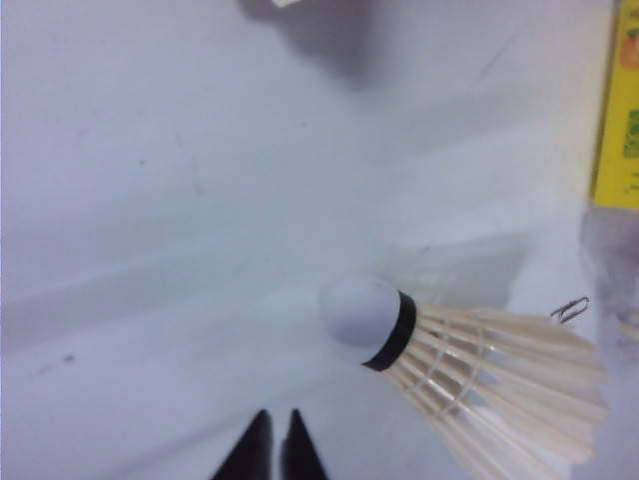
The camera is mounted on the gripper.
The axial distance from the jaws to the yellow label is 112 millimeters.
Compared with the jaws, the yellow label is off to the right.
